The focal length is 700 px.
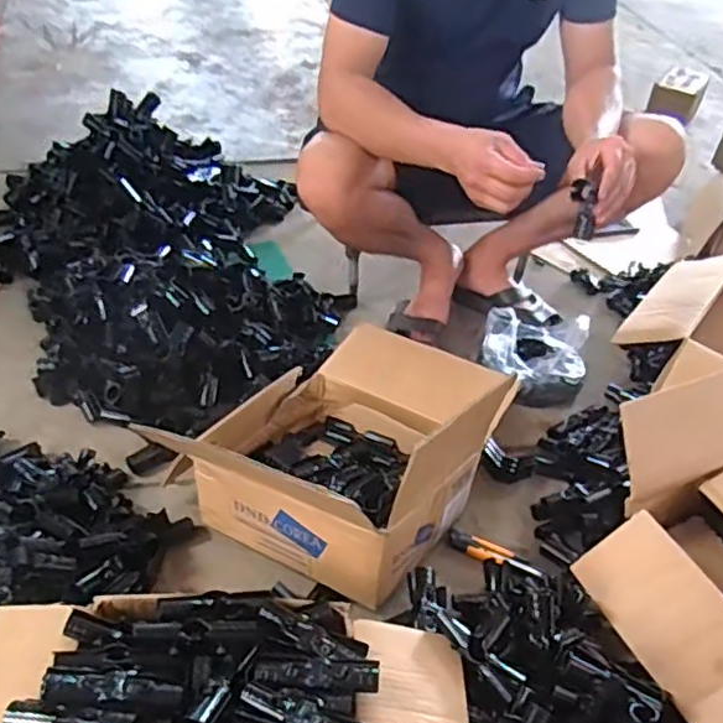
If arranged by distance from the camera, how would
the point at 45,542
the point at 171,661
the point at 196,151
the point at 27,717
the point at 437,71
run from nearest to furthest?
1. the point at 27,717
2. the point at 171,661
3. the point at 45,542
4. the point at 437,71
5. the point at 196,151

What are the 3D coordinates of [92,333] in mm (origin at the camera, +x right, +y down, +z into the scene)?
(-475, -33, 1263)

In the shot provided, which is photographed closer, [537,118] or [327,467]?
[327,467]

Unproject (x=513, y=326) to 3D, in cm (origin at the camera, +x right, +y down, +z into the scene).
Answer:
(28.6, -5.0, 136.4)

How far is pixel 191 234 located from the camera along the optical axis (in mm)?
1622

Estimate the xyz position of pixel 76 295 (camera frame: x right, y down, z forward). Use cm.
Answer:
(-54.5, -10.7, 138.6)

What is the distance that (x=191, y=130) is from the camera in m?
2.180

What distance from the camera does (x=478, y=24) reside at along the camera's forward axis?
1315 mm

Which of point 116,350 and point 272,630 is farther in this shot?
point 116,350

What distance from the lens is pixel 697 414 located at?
986mm

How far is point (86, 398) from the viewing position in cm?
121.2

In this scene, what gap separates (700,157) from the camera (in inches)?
93.99

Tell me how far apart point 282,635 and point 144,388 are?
58.4 centimetres

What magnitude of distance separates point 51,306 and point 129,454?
43.0 cm

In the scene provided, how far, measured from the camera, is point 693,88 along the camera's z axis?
255.3 centimetres

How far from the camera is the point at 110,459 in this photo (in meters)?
1.128

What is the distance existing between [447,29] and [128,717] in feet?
3.843

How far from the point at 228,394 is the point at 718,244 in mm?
1254

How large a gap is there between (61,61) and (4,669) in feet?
7.615

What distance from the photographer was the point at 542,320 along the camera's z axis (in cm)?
149.7

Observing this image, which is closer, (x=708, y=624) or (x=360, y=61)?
(x=708, y=624)

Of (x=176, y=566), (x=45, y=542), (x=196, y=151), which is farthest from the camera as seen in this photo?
(x=196, y=151)

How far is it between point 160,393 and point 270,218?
732 millimetres
